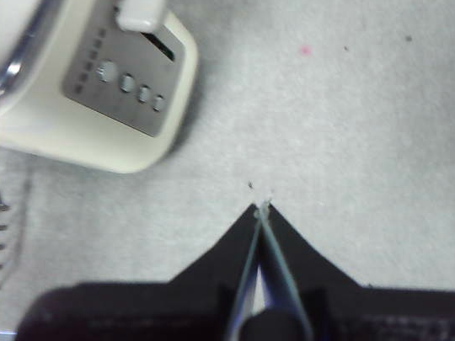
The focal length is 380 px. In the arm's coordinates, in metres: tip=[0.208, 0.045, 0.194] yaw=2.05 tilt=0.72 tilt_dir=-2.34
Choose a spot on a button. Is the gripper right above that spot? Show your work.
Button: pixel (141, 10)
Spot straight below the gripper: (326, 236)
Gap right in the picture: about -0.089 m
Gap up in the picture: about 0.124 m
Picture right, in the arm's axes = (cos(yaw), sin(yaw)) = (cos(2.05), sin(2.05)) = (-0.461, 0.887)
Picture up, in the arm's axes = (-sin(yaw), cos(yaw)) = (-0.887, -0.461)
Move = gap right * picture right + gap up * picture up = -0.089 * (-0.461, 0.887) + 0.124 * (-0.887, -0.461) = (-0.069, -0.136) m
Goal = tip + move = (0.208, 0.045) + (-0.069, -0.136) = (0.139, -0.091) m
Distance to move = sqrt((-0.069)^2 + (-0.136)^2) = 0.153 m
Lined up (within 0.02 m)? 0.153 >= 0.02, so no
